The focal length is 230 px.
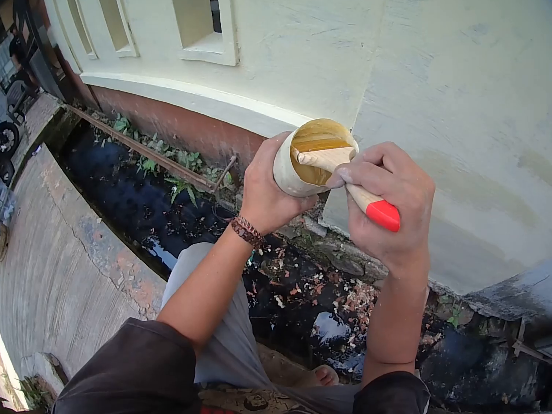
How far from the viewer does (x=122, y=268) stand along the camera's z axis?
66.7cm

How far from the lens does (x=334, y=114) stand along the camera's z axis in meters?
0.43

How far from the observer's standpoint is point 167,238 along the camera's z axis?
1.03m

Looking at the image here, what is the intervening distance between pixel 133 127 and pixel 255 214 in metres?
1.26

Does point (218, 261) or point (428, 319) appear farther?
point (428, 319)

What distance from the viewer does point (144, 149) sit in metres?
0.85

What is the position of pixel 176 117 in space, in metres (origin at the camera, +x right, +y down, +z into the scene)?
(-0.382, -0.344, 0.764)

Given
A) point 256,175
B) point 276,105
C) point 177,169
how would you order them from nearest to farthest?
point 256,175
point 276,105
point 177,169

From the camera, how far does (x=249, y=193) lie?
0.28 metres

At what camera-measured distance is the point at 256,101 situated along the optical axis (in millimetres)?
511

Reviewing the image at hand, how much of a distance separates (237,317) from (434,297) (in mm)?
924

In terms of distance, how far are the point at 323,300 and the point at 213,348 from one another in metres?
0.69

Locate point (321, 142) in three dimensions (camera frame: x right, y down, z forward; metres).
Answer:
(0.052, -0.073, 0.247)

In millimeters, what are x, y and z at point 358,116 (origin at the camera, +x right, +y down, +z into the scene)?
(153, -168, 379)

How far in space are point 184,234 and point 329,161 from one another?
990 millimetres

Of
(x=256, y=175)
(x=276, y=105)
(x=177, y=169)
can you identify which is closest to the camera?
(x=256, y=175)

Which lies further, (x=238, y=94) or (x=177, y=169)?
(x=177, y=169)

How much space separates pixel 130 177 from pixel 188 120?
2.624ft

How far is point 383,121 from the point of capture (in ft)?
1.16

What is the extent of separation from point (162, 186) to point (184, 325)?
3.672 feet

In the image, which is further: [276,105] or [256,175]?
[276,105]

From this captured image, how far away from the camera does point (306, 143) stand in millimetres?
248

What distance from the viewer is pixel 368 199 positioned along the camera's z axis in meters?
0.16
